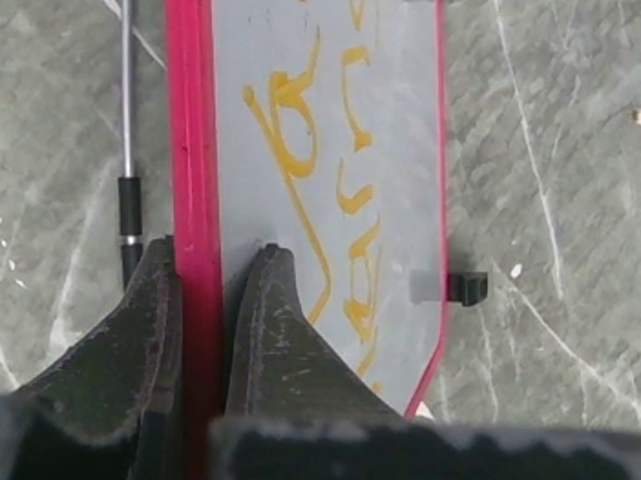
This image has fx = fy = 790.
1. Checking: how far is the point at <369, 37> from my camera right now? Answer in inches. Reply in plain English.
Looking through the camera, the point at <369, 37> is about 8.1 inches away.
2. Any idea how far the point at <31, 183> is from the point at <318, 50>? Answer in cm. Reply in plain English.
The direct distance between the point at <31, 183> and the point at <318, 50> works out to 21.8 centimeters.
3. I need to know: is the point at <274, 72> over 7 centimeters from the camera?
yes
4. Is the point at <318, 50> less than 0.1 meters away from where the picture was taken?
no
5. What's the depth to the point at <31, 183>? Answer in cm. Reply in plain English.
The point at <31, 183> has a depth from the camera of 34.1 centimeters.
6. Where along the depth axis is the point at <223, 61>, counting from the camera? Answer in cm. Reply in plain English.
Measured from the camera, the point at <223, 61> is 11.9 centimeters away.
